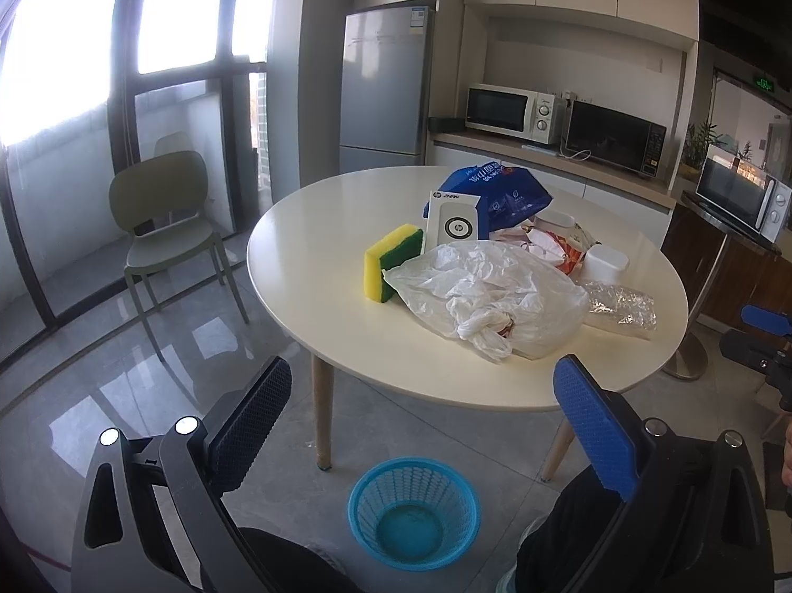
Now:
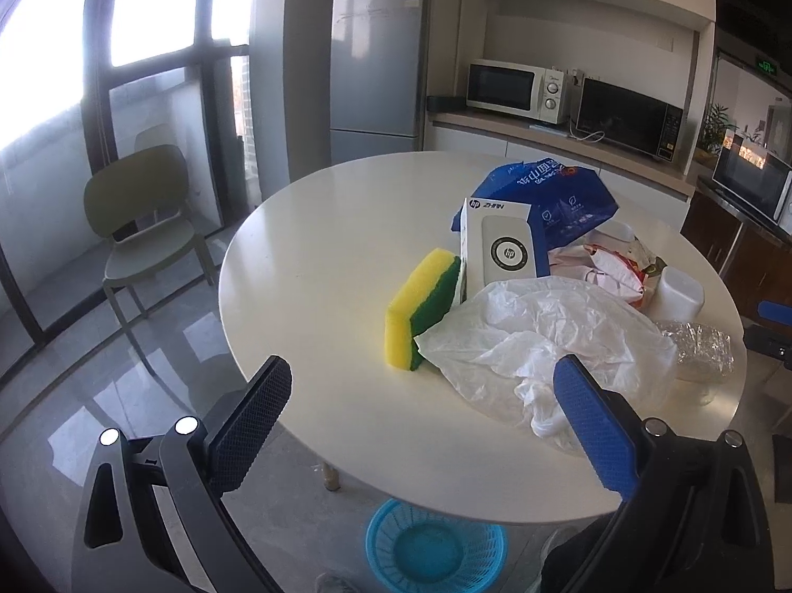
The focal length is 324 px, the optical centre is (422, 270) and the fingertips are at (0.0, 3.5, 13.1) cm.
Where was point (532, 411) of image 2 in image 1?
[456, 319]
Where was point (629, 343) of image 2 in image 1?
[536, 281]
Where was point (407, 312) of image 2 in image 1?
[378, 254]
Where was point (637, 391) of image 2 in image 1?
[538, 312]
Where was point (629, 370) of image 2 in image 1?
[533, 297]
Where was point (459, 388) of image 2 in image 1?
[409, 305]
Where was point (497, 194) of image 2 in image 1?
[455, 188]
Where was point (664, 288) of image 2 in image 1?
[588, 258]
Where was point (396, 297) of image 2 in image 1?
[372, 247]
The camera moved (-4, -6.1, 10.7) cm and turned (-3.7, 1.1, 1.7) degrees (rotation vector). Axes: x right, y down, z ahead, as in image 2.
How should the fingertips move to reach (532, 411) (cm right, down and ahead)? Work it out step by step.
In image 1: (456, 319)
Lens distortion: too large to triangulate
Depth ≈ 17.4 cm
Right of the camera ≈ 6.6 cm
Down from the camera ≈ 8.6 cm
From the fingertips = (right, down, depth) − fingertips = (6.6, 8.6, 17.4) − (0.0, 3.5, 13.1) = (6.6, 5.1, 4.3) cm
Between the fingers? no
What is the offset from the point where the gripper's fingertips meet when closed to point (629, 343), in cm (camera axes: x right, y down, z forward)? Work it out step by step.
In image 1: (536, 281)
Lens distortion: too large to triangulate
Depth ≈ 18.3 cm
Right of the camera ≈ 14.1 cm
Down from the camera ≈ 5.0 cm
From the fingertips = (right, down, depth) − fingertips = (14.1, 5.0, 18.3) − (0.0, 3.5, 13.1) = (14.1, 1.5, 5.2) cm
Between the fingers? no
